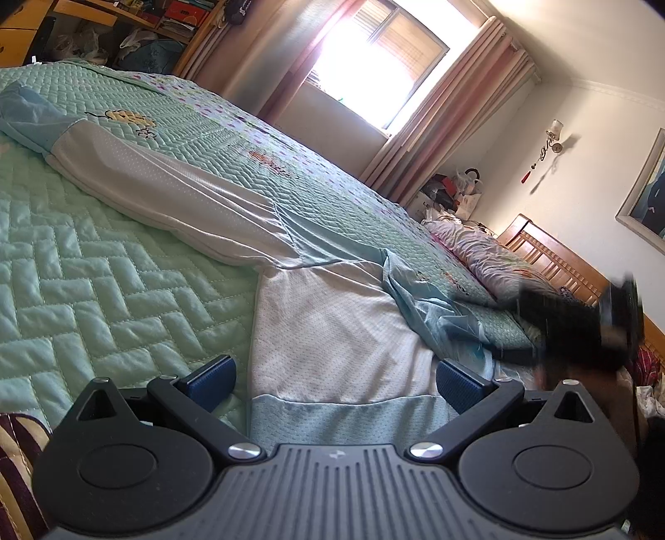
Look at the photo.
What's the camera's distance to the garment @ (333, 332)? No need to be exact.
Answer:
Around 22 cm.
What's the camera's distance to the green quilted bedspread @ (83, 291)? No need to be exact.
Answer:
Around 11 cm.
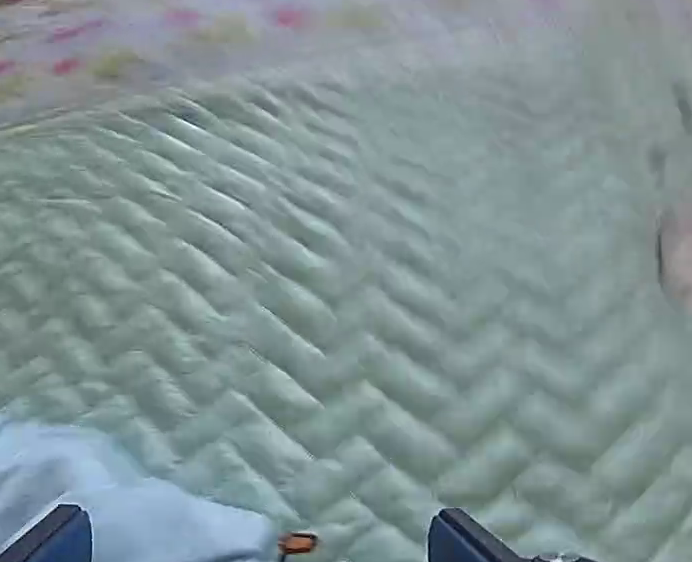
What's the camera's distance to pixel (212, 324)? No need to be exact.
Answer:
Around 27 cm.
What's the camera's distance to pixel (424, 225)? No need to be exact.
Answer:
Around 29 cm.
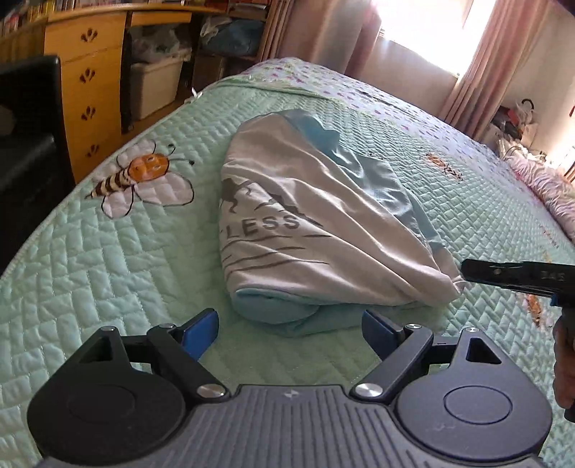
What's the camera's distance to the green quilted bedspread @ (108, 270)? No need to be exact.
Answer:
Around 16 cm.
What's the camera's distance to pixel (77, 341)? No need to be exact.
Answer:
Around 12 cm.
